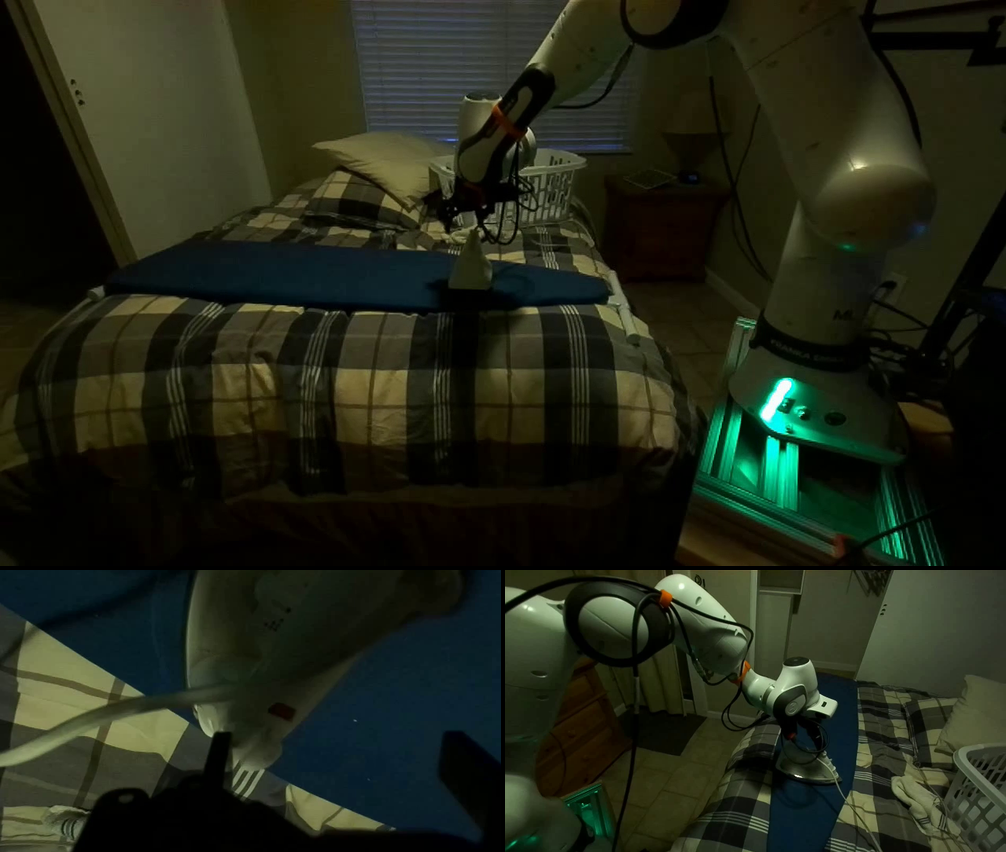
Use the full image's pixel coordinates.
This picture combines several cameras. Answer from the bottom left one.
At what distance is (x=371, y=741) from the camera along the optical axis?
354mm

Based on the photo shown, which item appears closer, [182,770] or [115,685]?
[115,685]

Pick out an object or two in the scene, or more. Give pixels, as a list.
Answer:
- white cord [83, 725]
- iron [289, 616]

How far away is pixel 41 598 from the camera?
0.28 m

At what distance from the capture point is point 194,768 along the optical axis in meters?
0.42

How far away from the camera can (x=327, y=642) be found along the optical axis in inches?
6.23

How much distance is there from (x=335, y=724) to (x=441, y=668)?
0.321ft

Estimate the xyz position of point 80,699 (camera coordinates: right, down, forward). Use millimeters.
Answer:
(-153, -11, 358)

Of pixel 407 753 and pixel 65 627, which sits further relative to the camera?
pixel 407 753

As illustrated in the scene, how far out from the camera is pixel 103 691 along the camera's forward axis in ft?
1.15

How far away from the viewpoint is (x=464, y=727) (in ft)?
1.10

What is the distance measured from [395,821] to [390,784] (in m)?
0.07

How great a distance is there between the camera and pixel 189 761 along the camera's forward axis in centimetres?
41.4

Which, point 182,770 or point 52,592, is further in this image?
point 182,770

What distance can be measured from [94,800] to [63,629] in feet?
0.78

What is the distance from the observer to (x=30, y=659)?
32.5 centimetres

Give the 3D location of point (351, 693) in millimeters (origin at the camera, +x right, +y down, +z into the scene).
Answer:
(84, -14, 318)

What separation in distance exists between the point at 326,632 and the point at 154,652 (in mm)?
186
